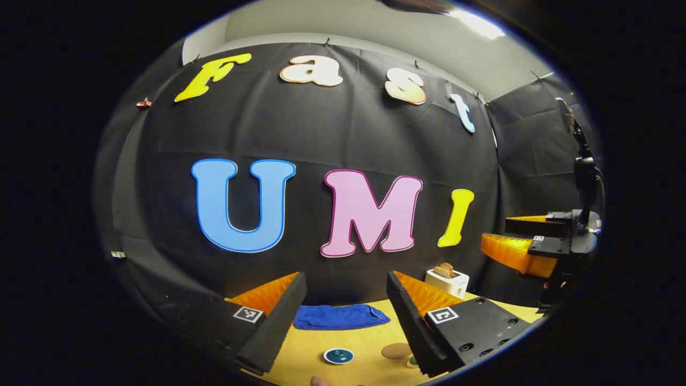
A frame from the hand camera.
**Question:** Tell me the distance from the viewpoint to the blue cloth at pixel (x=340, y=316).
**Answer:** 52.5 centimeters

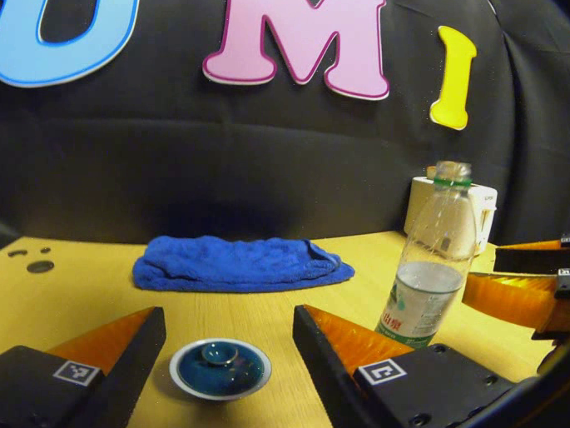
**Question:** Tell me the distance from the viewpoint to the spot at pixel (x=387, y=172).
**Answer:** 53.6 centimeters

